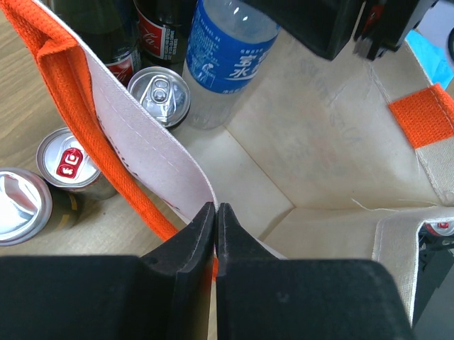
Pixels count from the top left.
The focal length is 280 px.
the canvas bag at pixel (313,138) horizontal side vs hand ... Right.
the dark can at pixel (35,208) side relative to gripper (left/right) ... Left.
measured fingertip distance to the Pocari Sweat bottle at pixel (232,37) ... 0.11 m.
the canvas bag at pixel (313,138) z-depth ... 0.29 m.
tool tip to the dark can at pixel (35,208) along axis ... 0.03 m.
